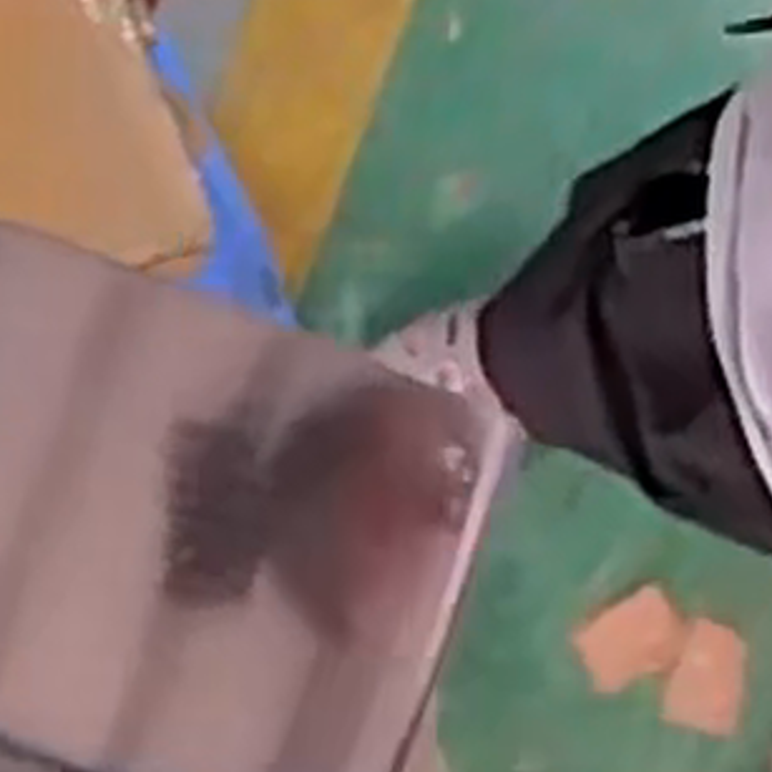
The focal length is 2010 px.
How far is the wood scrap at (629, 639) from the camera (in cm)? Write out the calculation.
Endpoints: (583, 668), (683, 614)
Physical size ≈ 8.0 cm
Size in the image = √((683 − 583)² + (668 − 614)²) = 114 px
Depth = focal length × physical size ÷ size in the image = 2010 × 8.0 ÷ 114 = 141.1 cm
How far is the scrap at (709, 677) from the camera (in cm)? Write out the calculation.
Endpoints: (703, 616), (703, 734)
Physical size ≈ 8.2 cm
Size in the image = 734 − 616 = 118 px
Depth = focal length × physical size ÷ size in the image = 2010 × 8.2 ÷ 118 = 139.7 cm
